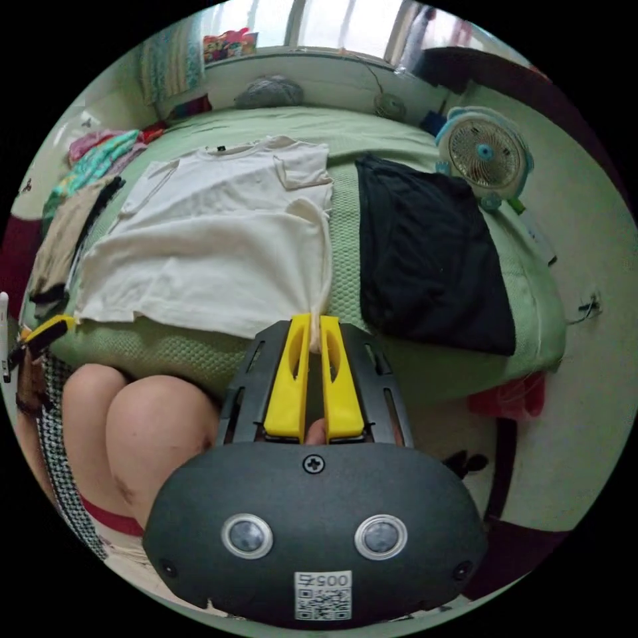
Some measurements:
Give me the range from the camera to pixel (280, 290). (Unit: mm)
169
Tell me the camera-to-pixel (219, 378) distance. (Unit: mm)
165
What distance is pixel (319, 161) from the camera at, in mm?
243
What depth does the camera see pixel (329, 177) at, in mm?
239
